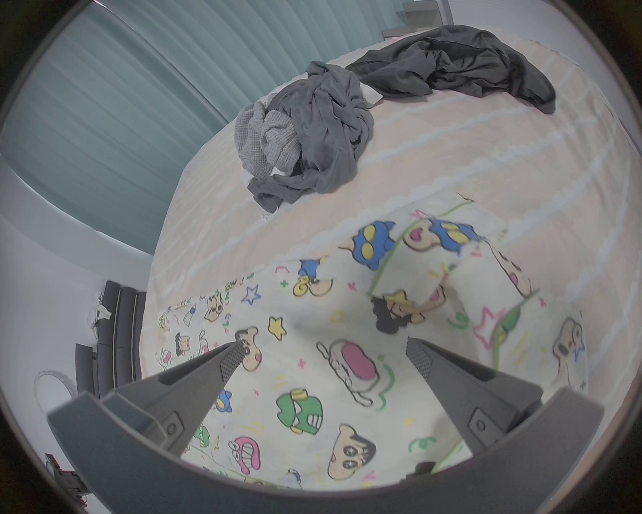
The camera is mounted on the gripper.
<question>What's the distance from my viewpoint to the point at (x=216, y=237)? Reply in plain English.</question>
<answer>Looks like 28.8 cm.</answer>
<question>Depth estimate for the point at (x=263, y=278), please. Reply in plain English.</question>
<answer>Somewhere near 19.5 cm.</answer>
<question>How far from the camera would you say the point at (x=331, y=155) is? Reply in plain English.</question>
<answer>Its depth is about 17.7 cm.</answer>
